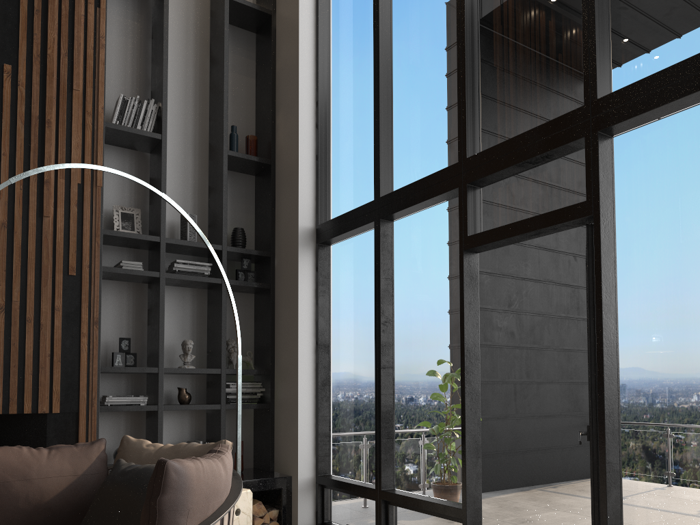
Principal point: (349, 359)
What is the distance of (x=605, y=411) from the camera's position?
2.74 m

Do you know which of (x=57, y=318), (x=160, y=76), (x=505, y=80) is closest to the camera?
(x=505, y=80)

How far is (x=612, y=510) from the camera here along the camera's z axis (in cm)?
273

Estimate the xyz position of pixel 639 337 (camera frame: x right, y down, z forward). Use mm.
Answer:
(1315, -102, 2717)

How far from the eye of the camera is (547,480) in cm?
735

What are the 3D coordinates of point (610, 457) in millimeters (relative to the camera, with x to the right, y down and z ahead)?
(1196, 448, 2744)

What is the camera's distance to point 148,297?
4911mm

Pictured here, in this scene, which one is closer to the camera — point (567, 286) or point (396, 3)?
point (396, 3)

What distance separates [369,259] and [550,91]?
5.75 ft

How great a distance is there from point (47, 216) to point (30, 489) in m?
2.00

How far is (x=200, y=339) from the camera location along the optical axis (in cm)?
517

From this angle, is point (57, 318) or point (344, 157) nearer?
point (57, 318)

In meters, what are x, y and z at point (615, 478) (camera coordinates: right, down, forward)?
(1.22, 0.55, 2.76)

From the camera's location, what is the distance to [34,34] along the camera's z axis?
4.09 m

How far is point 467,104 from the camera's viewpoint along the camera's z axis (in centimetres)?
355

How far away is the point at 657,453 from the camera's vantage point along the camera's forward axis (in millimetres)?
2631

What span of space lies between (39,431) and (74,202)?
1598mm

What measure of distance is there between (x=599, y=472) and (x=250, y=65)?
4.73 m

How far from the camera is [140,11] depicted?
16.4 feet

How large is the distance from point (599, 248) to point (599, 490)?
112 cm

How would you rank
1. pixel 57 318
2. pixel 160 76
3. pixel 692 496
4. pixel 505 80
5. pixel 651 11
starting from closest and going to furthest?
pixel 692 496 < pixel 651 11 < pixel 505 80 < pixel 57 318 < pixel 160 76

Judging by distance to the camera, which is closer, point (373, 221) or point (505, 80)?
point (505, 80)

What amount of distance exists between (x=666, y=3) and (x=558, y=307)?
519 cm
